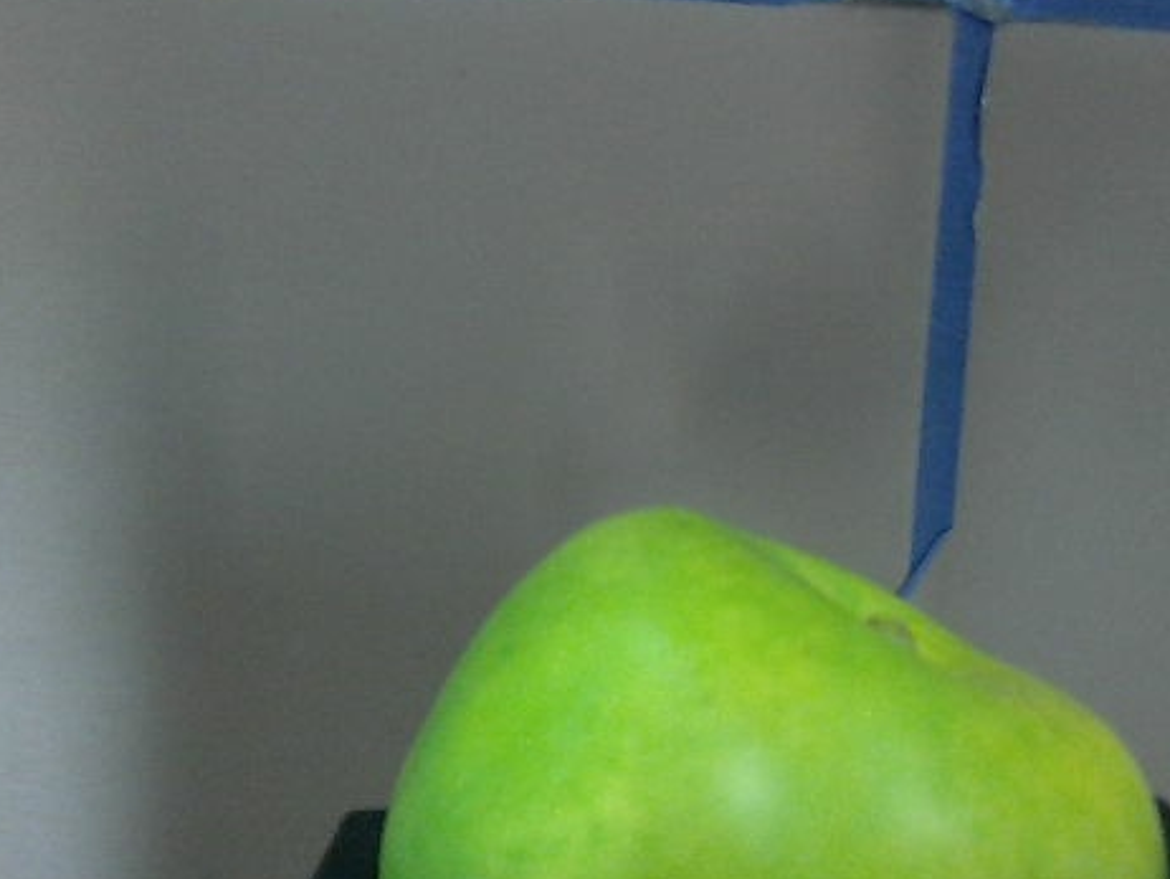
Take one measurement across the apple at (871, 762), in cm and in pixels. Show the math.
Real size ≈ 9.4 cm
Edges: (406, 762), (1133, 762)
Apparent size = 1133 − 406 = 727 px
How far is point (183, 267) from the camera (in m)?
0.257
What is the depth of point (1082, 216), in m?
0.280
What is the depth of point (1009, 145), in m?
0.276
